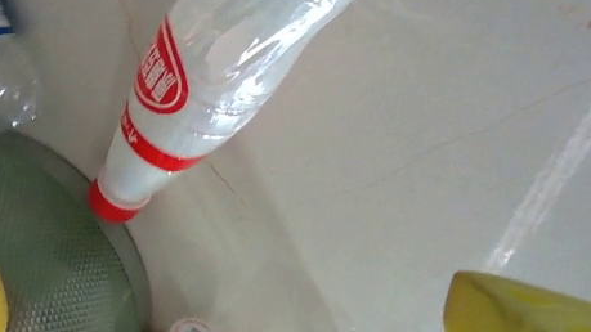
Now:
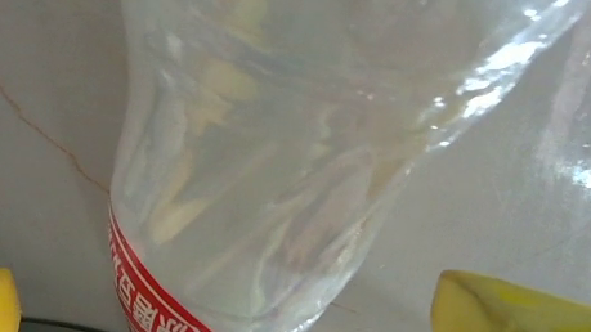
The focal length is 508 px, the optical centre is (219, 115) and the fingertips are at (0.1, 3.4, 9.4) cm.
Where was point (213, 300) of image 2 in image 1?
[197, 65]
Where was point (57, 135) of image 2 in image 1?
out of view
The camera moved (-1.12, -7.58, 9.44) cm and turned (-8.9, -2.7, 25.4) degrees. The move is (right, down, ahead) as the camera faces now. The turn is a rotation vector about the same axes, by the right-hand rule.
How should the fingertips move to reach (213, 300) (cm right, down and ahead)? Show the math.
In image 1: (197, 65)
Lens distortion: small
With the camera's turn undone = (197, 65) rotated by (8.9, 2.7, -25.4) degrees = (183, -4)
Disparity in y = -4 − 300 = -304 px
Pixels from centre = -4 − 115 = -119 px
Depth = (focal length × move down − pixels from centre × move ahead) ÷ disparity = (508 × (-7.58) − (-119) × 9.44) ÷ (-304) = (-3850.64 − (-1123.36)) ÷ (-304) = -2727.28 ÷ (-304) = 9.0 cm
Right of the camera = (x − centre x) × depth ÷ focal length = (213 − 219) × 9.0 ÷ 508 = -0.1 cm
Down from the camera = (y − centre y) × depth ÷ focal length = (300 − 115) × 9.0 ÷ 508 = 3.3 cm
From the fingertips = (right, down, depth) − fingertips = (-0.1, 3.3, 9.0) − (0.1, 3.4, 9.4) = (-0.2, -0.1, -0.4) cm
Between the fingers? yes
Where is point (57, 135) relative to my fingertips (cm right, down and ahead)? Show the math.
In image 1: out of view, so can't triangulate
Depth by eye ≈ 14.7 cm
Right of the camera = (x − centre x) × depth ÷ focal length = (57 − 219) × 14.7 ÷ 508 = -4.7 cm
Down from the camera = (y − centre y) × depth ÷ focal length = (135 − 115) × 14.7 ÷ 508 = 0.6 cm
From the fingertips = (right, down, depth) − fingertips = (-4.7, 0.6, 14.7) − (0.1, 3.4, 9.4) = (-4.8, -2.8, 5.3) cm
Between the fingers? no
